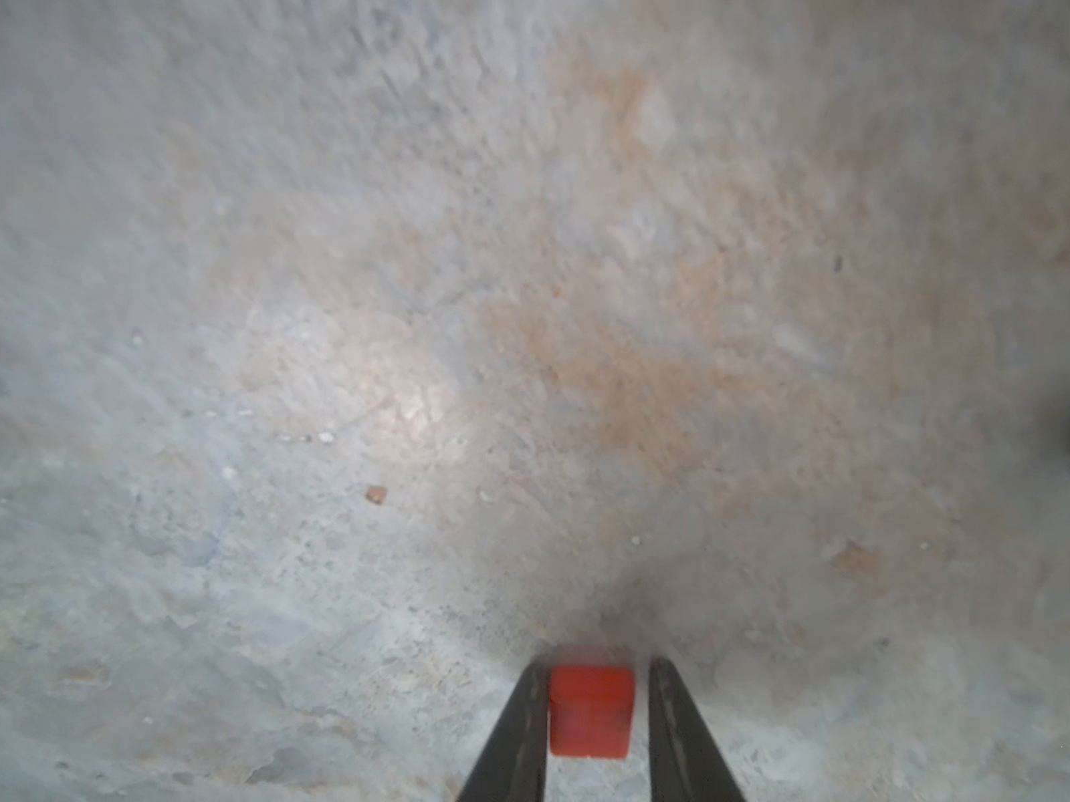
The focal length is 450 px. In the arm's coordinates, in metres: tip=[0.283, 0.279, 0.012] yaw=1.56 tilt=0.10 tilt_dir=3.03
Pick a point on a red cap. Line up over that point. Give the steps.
Red cap: pixel (589, 709)
Where the gripper would land: (600, 681)
Offset right in the picture ≈ -0.002 m
Offset up in the picture ≈ 0.000 m
Picture right, in the arm's axes = (cos(yaw), sin(yaw)) = (cos(1.56), sin(1.56)) = (0.011, 1.000)
Picture up, in the arm's axes = (-sin(yaw), cos(yaw)) = (-1.000, 0.011)
Move = offset right × picture right + offset up × picture up = -0.002 × (0.011, 1.000) + 0.000 × (-1.000, 0.011) = (0.000, -0.002) m
New position = tip + move = (0.283, 0.279) + (0.000, -0.002) = (0.283, 0.277) m
Distance to move = √(0.000² + (-0.002)²) = 0.002 m
Lined up already (within 0.02 m)? 0.002 < 0.02, so yes
